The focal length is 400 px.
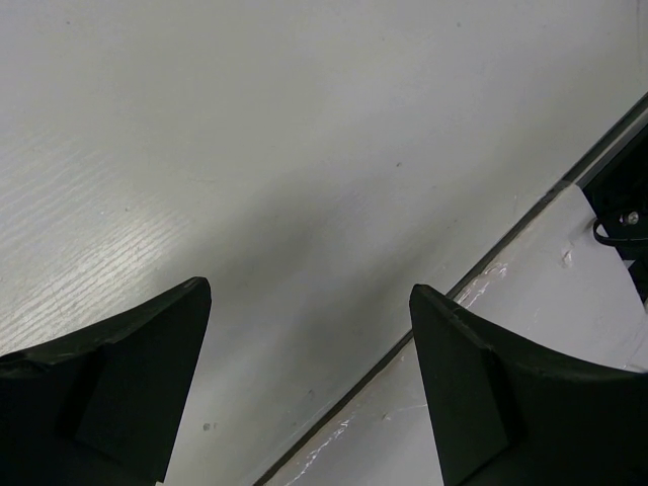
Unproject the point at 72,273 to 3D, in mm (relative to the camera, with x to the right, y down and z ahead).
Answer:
(-129, 14, 202)

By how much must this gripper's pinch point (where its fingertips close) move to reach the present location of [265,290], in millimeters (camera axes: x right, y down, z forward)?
(-28, 9, 82)

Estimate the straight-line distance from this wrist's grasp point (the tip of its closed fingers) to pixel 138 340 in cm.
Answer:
6.7

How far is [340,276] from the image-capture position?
0.804 feet

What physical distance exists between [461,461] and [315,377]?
152 millimetres

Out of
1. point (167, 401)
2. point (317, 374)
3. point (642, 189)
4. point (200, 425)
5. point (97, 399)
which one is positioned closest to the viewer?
point (97, 399)

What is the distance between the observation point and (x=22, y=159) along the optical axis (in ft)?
0.647

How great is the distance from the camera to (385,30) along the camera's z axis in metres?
0.258

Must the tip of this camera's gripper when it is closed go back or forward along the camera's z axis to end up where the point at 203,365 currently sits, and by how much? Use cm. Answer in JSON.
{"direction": "forward", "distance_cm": 7.1}

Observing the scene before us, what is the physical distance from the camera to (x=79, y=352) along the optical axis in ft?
0.255

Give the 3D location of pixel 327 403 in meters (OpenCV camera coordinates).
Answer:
(0.002, 0.095, 0.241)

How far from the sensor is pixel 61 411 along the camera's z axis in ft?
0.219

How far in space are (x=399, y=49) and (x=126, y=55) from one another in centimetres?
16.6

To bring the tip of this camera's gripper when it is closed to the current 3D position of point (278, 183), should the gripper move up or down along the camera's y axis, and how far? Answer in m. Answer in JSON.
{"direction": "up", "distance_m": 0.054}

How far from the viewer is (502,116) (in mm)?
284

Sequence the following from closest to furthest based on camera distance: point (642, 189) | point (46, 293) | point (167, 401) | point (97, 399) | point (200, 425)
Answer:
1. point (97, 399)
2. point (167, 401)
3. point (46, 293)
4. point (200, 425)
5. point (642, 189)

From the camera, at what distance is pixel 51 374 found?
0.210ft

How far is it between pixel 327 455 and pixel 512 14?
0.330 metres

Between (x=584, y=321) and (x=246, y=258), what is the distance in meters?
0.256

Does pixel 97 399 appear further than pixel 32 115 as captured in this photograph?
No

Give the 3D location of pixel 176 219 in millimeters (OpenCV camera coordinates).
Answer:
(-81, -15, 218)

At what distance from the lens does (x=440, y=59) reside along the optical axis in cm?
27.0

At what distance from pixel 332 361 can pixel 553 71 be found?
0.887 ft

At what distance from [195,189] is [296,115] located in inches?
2.92

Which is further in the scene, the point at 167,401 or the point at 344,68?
the point at 344,68

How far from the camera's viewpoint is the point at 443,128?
0.883 ft

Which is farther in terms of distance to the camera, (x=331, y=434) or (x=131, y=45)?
(x=331, y=434)
